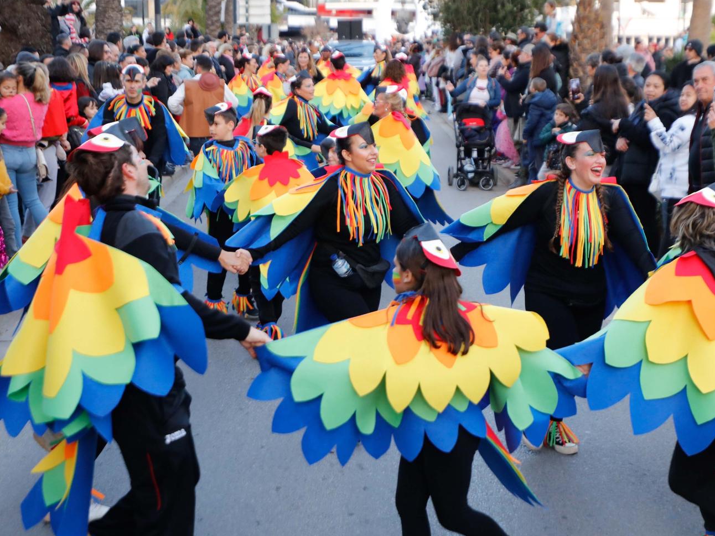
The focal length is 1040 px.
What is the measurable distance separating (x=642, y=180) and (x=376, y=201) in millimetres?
3584

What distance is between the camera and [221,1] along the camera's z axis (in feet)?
108

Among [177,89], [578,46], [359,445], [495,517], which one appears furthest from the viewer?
[578,46]

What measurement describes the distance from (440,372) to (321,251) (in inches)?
92.1

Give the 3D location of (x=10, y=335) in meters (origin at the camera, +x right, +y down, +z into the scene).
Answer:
(-2.75, 0.53, 8.34)

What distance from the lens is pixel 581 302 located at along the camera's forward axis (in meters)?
5.41

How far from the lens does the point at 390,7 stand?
44.5 m

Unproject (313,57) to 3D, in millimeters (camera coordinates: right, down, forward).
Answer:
(-1114, -5334, 26193)

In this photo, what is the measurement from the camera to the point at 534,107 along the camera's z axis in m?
12.0

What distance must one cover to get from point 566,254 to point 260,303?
3.10 meters

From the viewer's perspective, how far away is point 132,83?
9703mm

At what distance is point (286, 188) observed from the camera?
7.75 m

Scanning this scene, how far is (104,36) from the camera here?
68.7ft

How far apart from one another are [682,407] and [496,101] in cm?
1226

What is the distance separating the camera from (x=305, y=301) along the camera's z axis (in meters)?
6.03

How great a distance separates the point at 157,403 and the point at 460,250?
7.60 feet

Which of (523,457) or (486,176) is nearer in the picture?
(523,457)

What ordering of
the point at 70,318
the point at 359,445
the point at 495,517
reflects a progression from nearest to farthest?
the point at 70,318
the point at 495,517
the point at 359,445

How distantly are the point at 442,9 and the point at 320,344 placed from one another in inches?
1107

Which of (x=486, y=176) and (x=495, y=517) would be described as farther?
(x=486, y=176)

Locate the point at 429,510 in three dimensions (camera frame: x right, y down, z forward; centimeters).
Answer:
(36, 120, 515)

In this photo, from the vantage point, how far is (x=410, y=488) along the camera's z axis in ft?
12.9
